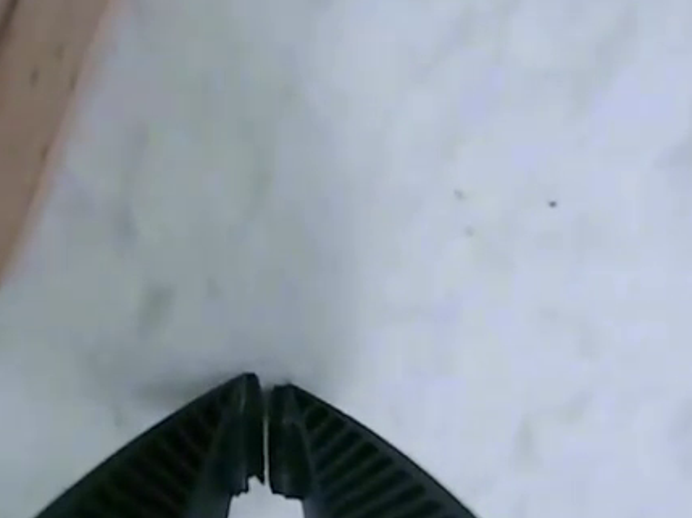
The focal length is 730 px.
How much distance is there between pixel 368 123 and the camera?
103 millimetres

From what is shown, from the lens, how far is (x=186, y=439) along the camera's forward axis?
10.3 cm

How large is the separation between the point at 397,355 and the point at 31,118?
0.206ft

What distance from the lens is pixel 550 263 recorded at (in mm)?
111

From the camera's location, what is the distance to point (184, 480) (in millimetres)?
96

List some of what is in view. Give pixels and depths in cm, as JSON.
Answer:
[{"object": "tray", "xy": [29, 125], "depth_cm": 9.2}]

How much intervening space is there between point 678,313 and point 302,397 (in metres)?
0.059

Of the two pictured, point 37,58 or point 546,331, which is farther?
point 546,331

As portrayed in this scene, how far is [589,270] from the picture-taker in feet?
0.367

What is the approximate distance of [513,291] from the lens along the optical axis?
0.368ft

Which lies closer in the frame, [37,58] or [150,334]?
[37,58]

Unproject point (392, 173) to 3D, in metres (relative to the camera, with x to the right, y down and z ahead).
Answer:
(0.007, -0.012, 0.106)

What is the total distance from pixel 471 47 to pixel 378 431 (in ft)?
0.198

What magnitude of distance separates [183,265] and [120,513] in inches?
1.44

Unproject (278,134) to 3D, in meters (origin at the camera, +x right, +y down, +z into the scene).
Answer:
(-0.010, -0.017, 0.103)

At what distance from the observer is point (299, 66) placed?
10.0 cm

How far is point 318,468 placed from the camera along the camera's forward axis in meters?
0.100
